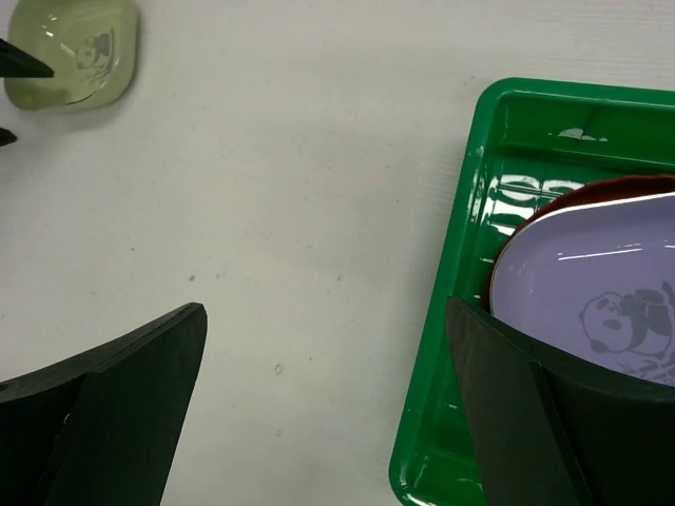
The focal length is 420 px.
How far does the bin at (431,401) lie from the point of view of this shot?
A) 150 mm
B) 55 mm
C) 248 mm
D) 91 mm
C) 248 mm
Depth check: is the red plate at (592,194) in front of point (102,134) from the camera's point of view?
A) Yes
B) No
A) Yes
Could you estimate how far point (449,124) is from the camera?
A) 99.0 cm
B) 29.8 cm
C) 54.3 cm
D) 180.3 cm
B) 29.8 cm
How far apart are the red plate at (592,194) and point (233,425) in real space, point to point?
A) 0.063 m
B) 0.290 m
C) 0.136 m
B) 0.290 m
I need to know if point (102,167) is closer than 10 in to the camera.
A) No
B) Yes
A) No
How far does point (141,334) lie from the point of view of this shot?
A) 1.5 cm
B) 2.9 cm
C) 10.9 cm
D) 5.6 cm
C) 10.9 cm
